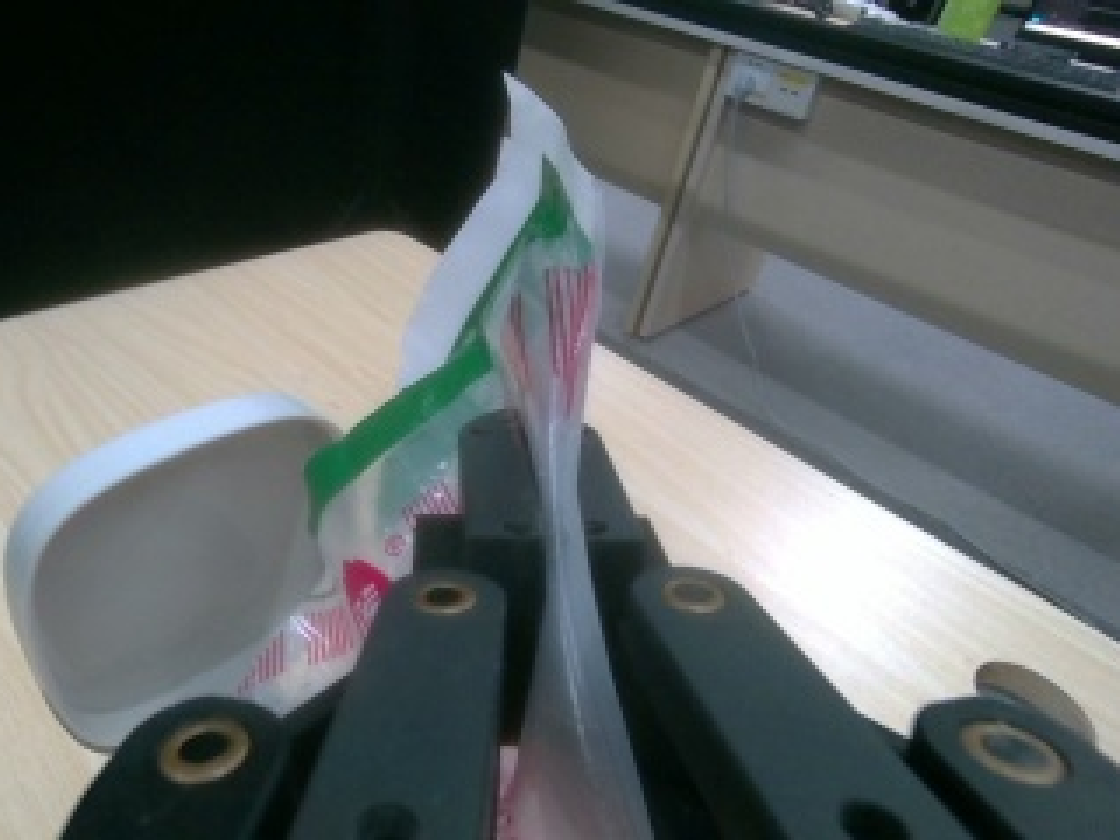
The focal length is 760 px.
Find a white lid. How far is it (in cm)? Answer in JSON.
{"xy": [166, 565], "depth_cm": 15.6}
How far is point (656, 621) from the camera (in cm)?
6.7
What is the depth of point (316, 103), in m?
0.976
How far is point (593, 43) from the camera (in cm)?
166.1
